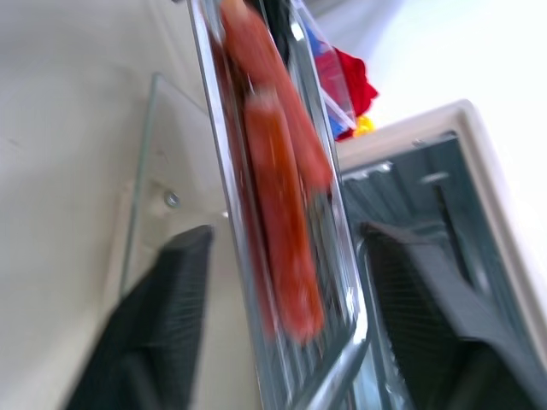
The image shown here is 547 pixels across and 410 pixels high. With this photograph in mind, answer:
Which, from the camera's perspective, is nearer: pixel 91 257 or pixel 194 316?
pixel 194 316

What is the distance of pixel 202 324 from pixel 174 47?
32.7 centimetres

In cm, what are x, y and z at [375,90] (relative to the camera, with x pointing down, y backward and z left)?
(-19.6, -58.0, -18.4)

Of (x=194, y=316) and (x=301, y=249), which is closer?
(x=194, y=316)

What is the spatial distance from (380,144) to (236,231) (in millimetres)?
204

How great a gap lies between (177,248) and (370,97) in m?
0.562

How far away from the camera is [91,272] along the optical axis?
188 millimetres

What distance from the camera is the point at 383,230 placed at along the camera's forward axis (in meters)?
0.090

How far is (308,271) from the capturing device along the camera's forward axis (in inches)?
4.92

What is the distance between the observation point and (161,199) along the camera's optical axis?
248 millimetres

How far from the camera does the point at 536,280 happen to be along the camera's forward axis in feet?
0.628

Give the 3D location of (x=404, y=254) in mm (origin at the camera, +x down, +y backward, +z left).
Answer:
(11, -74, -30)

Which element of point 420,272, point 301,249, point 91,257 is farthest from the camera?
point 91,257

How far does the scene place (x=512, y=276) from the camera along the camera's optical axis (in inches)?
8.00

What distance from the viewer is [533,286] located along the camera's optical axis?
0.631 ft

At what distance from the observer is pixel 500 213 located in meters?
0.211

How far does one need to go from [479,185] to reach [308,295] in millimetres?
170

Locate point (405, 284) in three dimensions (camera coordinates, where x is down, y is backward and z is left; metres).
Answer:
(0.017, -0.071, -0.029)

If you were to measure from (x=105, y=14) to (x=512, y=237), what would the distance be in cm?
33.5

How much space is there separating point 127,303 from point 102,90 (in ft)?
0.716

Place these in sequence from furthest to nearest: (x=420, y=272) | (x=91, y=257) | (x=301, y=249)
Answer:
(x=91, y=257) > (x=301, y=249) > (x=420, y=272)

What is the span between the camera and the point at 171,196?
0.845 ft

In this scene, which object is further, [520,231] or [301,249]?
[520,231]
